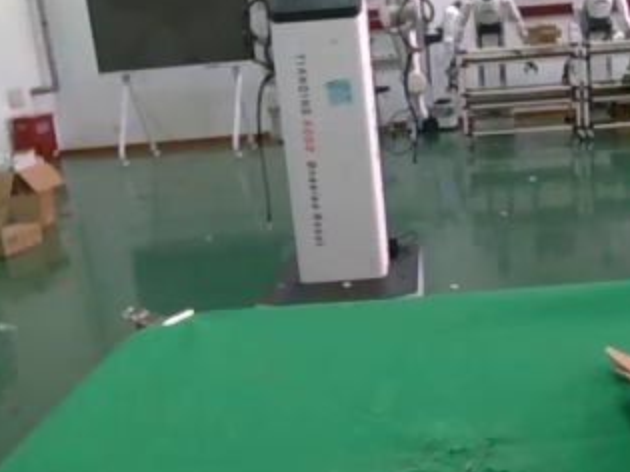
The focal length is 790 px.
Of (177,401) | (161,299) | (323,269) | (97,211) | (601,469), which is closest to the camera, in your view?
(601,469)

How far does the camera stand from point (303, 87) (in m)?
2.76

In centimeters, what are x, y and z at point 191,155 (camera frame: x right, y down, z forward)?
(-98.6, -65.9, 661.5)

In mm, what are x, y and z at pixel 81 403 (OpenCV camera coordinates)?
(-210, 153, 751)

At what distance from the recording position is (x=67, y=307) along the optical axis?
145.03 inches

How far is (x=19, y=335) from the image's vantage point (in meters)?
3.42

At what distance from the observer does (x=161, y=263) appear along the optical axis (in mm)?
4128

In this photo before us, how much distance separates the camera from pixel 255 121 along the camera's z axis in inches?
269.55

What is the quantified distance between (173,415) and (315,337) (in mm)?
180

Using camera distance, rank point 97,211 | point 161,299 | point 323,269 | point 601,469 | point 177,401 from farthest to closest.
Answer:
1. point 97,211
2. point 161,299
3. point 323,269
4. point 177,401
5. point 601,469

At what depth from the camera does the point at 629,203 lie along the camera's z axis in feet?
12.91

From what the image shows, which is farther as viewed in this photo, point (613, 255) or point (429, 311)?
point (613, 255)

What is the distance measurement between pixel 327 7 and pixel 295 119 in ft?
1.30

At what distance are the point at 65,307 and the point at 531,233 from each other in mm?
2162

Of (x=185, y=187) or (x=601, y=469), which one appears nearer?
(x=601, y=469)

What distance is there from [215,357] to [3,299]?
11.013 ft

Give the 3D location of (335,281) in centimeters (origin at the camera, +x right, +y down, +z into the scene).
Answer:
(8.0, 16.5, 290.2)

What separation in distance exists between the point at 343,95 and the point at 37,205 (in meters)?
3.02

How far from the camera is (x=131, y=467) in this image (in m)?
0.64

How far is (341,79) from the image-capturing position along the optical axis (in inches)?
108.61

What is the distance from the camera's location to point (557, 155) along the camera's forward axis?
16.609 feet

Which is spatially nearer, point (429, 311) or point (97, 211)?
point (429, 311)

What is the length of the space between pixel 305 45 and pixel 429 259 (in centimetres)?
121.0
